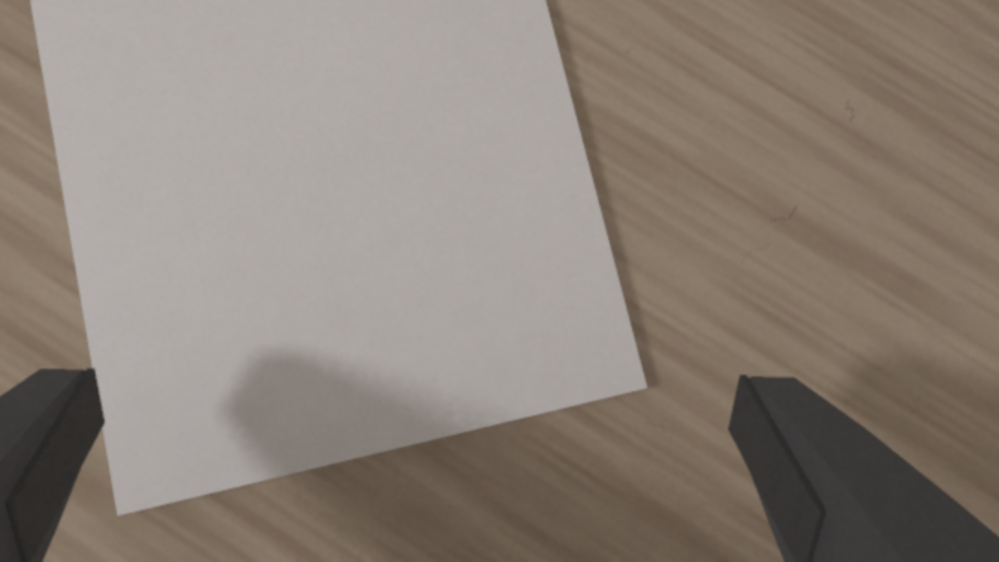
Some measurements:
need to line up on point (235, 6), how much each way
Left: 33mm, up: 44mm

In the image from the wrist camera, what shift lines the gripper up on the tile?
Left: 16mm, up: 14mm

how do i move the hand so it points straight at point (529, 233), left/right and up/down
Right: 19mm, up: 9mm

distance left right from fingers to point (821, 370)?
Right: 71mm

What depth would a depth sensor at the camera report for the tile?
142mm

